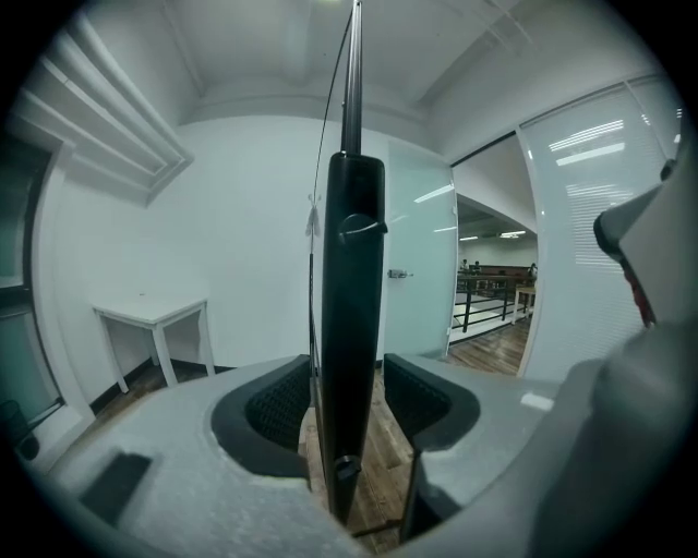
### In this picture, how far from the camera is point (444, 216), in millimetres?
It's about 1606 mm away.

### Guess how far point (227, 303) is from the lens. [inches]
47.5 in.

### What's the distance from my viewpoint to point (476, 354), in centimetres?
Close to 170.1 cm.

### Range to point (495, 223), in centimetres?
Roughly 254.8 cm.

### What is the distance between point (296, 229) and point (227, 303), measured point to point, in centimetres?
Roughly 86.9 cm.

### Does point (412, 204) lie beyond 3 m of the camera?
no

